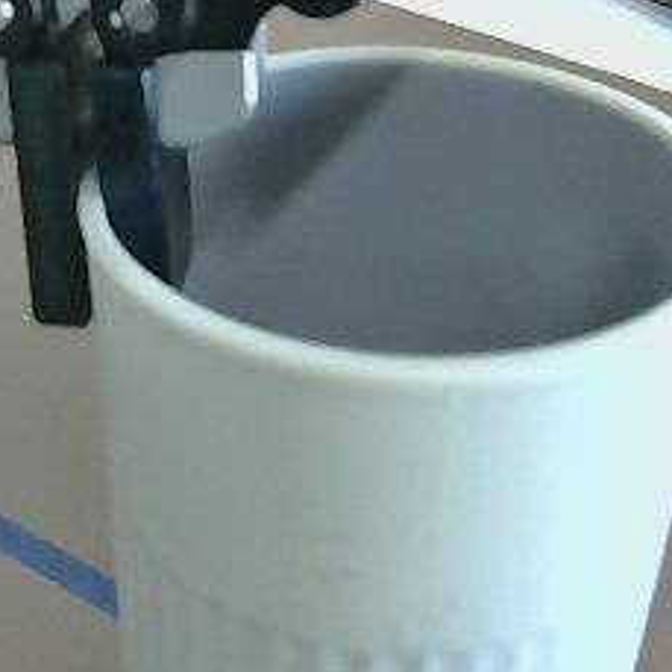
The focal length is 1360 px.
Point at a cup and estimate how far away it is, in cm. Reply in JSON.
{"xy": [403, 418], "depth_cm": 15.0}
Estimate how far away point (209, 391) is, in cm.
15.7
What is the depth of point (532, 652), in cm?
17.1
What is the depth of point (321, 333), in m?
0.219
